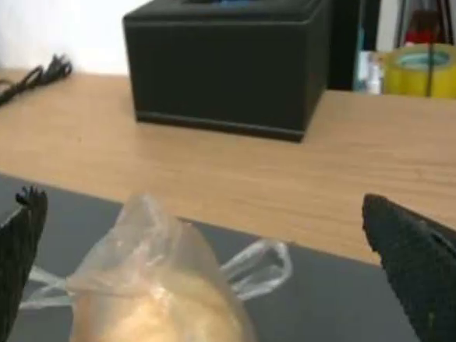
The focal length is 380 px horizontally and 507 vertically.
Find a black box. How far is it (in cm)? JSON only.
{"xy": [229, 58], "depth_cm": 38.0}
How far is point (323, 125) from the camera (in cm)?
36.4
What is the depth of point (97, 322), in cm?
16.2
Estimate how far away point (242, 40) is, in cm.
36.8
